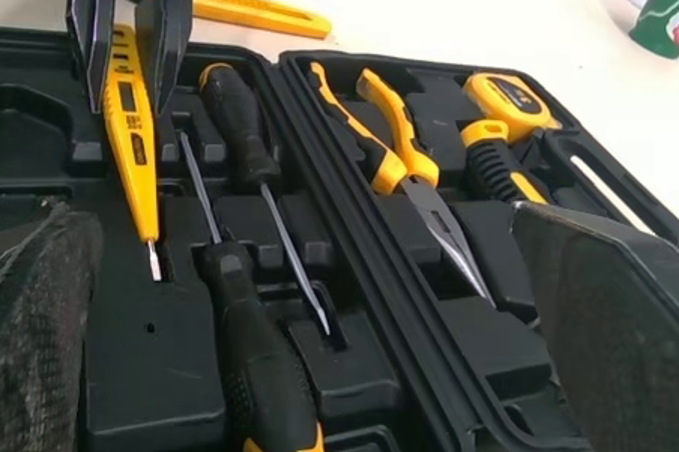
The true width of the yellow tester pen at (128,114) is 15mm.
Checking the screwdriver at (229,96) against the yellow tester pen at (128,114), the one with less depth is the yellow tester pen.
